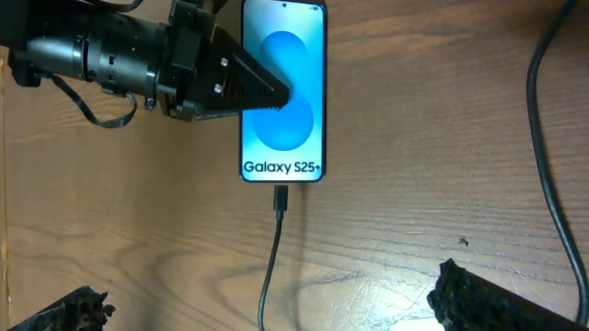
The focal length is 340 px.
Give the lateral move that would center the gripper on the phone. 2.4 cm to the right.
How much does the wrist need to advance for the fingertips to be even with the phone? 25.0 cm.
In the gripper's frame of reference, is the phone up or down from the jaws' axis, and how much? 7.7 cm up.
